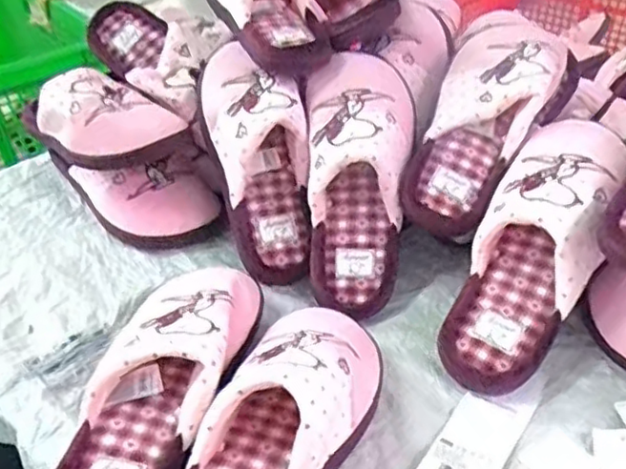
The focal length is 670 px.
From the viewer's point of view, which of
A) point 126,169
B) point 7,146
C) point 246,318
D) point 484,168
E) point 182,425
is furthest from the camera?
point 7,146

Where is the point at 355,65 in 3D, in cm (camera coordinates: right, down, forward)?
(3.9, -15.6, 61.6)

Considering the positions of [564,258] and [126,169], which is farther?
[126,169]

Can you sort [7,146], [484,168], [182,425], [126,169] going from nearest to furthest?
[182,425] → [484,168] → [126,169] → [7,146]

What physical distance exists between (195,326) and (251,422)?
0.079 meters

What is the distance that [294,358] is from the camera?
0.439m

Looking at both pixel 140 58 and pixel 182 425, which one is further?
pixel 140 58

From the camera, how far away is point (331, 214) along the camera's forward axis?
1.955 feet

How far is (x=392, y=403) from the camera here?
1.651 ft

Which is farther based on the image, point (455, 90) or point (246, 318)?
point (455, 90)

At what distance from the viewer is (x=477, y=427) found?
0.489m

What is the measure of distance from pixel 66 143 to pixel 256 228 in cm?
20.0

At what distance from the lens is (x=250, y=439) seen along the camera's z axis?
1.473ft

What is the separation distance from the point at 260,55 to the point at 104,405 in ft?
1.058

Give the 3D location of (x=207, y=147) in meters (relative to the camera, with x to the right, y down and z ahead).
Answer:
(-0.102, -0.085, 0.649)

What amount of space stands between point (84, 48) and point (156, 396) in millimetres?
688

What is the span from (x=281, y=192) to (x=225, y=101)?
99mm

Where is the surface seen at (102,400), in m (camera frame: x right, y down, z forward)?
(-0.146, 0.115, 0.464)

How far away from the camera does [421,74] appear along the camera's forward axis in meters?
0.658

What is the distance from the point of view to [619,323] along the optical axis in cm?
51.8

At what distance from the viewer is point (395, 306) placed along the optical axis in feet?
1.938

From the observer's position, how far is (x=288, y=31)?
63.2 centimetres

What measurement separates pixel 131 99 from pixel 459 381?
406mm
